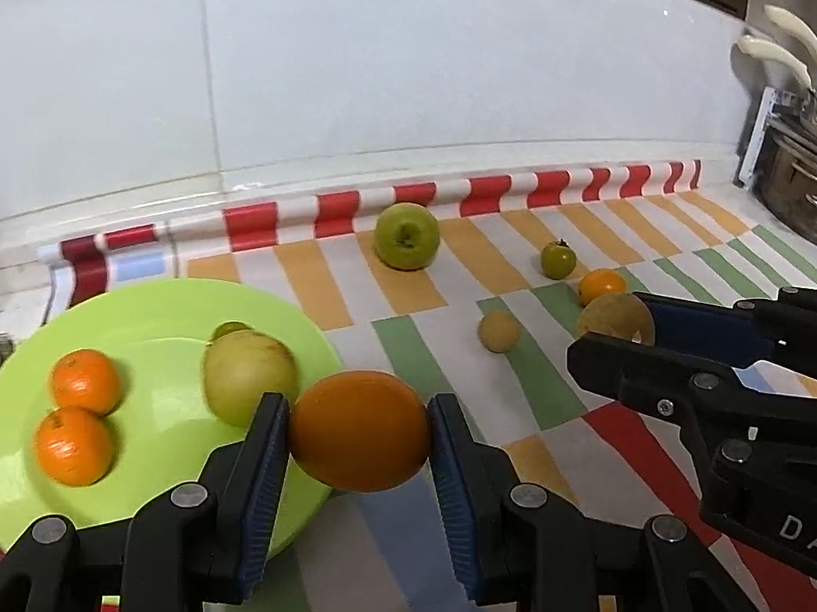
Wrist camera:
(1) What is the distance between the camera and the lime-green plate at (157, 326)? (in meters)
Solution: 0.293 m
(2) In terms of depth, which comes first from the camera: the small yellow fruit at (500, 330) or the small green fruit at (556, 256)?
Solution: the small yellow fruit
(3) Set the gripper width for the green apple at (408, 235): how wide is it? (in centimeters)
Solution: 4.7 cm
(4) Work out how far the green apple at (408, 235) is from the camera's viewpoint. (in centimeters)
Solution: 34.1 cm
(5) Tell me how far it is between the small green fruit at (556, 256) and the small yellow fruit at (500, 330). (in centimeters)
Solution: 10.1 cm
